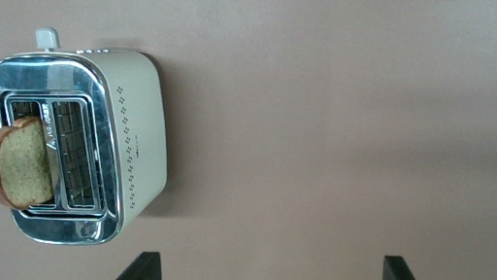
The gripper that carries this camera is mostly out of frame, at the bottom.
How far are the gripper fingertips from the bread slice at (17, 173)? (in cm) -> 41.8
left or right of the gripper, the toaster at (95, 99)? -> left
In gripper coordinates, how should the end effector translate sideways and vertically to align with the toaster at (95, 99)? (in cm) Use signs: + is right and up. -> (-23.1, 7.8)
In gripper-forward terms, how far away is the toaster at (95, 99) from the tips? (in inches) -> 11.5
